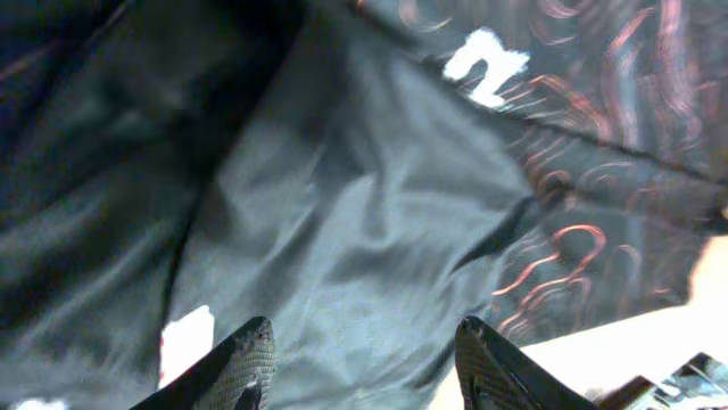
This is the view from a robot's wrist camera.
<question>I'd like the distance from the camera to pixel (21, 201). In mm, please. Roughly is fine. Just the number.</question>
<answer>101</answer>
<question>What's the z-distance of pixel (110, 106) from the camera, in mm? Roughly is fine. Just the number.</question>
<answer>105</answer>
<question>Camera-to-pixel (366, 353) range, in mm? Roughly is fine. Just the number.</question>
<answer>195</answer>
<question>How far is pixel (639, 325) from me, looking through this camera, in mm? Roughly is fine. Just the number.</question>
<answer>468</answer>
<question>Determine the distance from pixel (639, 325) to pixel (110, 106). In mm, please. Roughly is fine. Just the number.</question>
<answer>586</answer>
